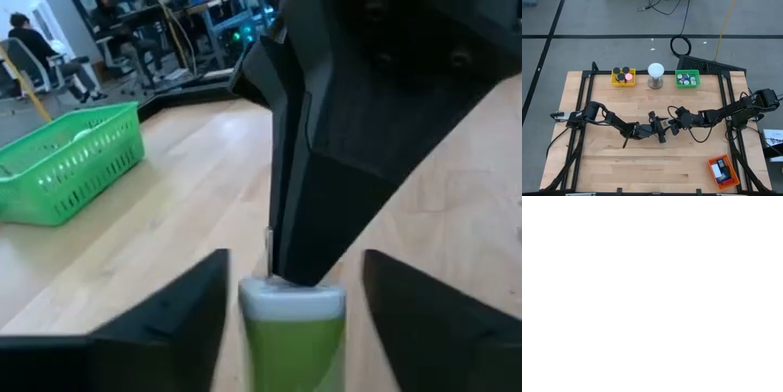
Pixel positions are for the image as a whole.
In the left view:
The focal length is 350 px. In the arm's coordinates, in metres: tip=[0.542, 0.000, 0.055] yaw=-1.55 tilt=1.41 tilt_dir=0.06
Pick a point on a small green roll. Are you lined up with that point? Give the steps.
Small green roll: at (293, 338)
Spot straight below the gripper: (294, 261)
Error right in the image ≈ -0.003 m
Error up in the image ≈ -0.024 m
Image right, in the arm's axes = (cos(yaw), sin(yaw)) = (cos(-1.55), sin(-1.55)) = (0.021, -1.000)
Image up, in the arm's axes = (-sin(yaw), cos(yaw)) = (1.000, 0.021)
Move = error right × image right + error up × image up = -0.003 × (0.021, -1.000) + (-0.024) × (1.000, 0.021) = (-0.024, 0.002) m
Target = tip + move = (0.542, 0.000) + (-0.024, 0.002) = (0.518, 0.002) m
Distance to move = √((-0.024)² + 0.002²) = 0.024 m
Lined up (within 0.02 m)? 0.024 ≥ 0.02, so no
